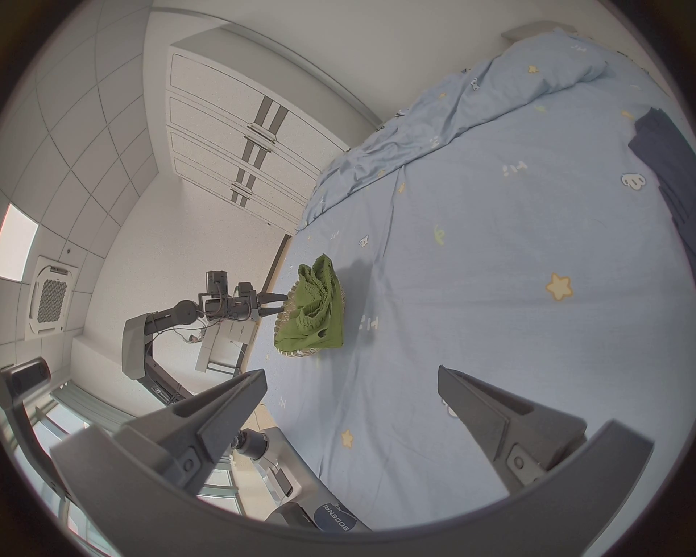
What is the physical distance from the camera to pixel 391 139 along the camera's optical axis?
1.814ft

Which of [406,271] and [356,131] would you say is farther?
[356,131]

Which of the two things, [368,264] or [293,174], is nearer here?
[368,264]

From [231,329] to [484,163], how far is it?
11.493 feet

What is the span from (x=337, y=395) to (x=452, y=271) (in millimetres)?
342

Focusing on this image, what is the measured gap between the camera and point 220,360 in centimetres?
266.6

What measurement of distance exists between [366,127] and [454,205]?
4.504 feet

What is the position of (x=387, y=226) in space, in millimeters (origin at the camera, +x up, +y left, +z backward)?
(140, -107, -478)

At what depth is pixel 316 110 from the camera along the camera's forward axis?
95.1 centimetres

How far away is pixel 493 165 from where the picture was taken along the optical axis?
28.2cm

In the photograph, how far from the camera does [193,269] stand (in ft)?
7.818

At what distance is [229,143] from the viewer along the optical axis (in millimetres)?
1168

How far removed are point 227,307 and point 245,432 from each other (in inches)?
14.04

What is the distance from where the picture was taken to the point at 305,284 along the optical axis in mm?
444

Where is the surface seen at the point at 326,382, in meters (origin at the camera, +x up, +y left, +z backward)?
(-0.245, 0.049, -0.413)

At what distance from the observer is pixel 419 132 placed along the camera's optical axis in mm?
464

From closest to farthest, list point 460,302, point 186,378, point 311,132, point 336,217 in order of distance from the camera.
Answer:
point 460,302 < point 336,217 < point 311,132 < point 186,378

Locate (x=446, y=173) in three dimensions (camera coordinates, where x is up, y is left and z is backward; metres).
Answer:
(0.255, -0.239, -0.384)

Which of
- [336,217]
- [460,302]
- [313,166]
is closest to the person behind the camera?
[460,302]

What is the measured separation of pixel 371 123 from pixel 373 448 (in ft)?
6.184

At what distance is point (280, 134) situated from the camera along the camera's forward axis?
1.067 meters

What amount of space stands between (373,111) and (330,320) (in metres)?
1.668

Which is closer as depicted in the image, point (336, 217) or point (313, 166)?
point (336, 217)
